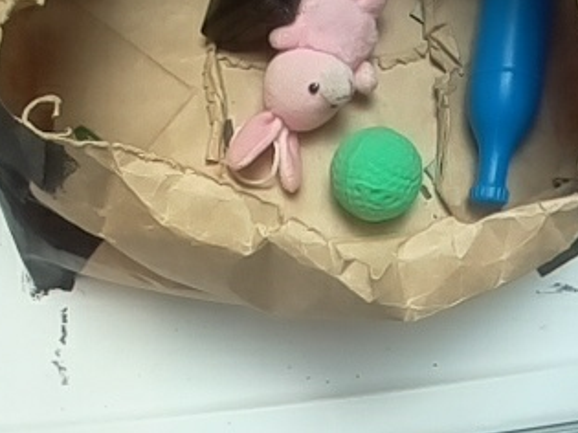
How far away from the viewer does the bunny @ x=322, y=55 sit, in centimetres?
27.7
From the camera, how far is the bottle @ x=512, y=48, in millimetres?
281
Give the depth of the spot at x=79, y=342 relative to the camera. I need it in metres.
0.274
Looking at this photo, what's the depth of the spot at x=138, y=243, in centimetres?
17.9
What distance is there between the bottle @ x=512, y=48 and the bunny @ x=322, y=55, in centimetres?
8.5
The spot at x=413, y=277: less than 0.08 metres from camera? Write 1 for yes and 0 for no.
0
